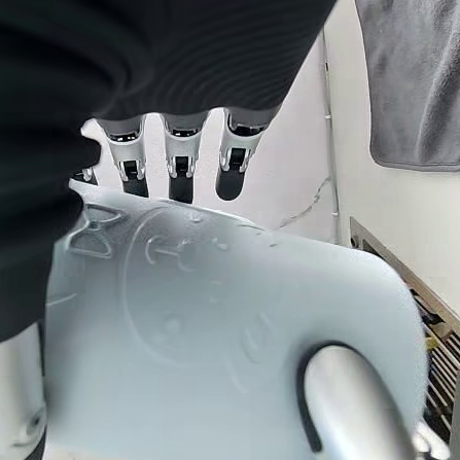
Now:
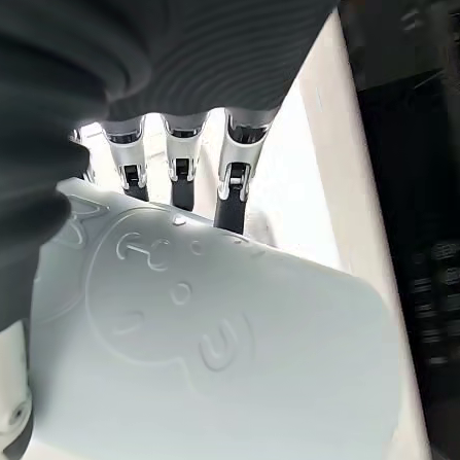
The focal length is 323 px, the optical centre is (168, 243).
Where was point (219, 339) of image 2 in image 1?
moved
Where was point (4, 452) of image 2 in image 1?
on the gripper
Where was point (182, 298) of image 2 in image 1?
moved
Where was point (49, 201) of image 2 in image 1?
on the gripper
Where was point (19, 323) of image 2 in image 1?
on the gripper
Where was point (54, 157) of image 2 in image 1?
on the gripper
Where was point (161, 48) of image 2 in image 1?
on the gripper
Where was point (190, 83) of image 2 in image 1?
on the gripper
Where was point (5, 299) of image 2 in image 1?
on the gripper
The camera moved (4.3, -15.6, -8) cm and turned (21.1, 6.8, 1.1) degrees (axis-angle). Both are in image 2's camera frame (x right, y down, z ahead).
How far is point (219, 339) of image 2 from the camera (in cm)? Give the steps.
Match in image 1: it moved, so can't triangulate
Estimated depth: about 8.5 cm
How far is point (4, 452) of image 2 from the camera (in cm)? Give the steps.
Match in image 1: it moves with the camera, so can't triangulate
Estimated depth: about 7.5 cm
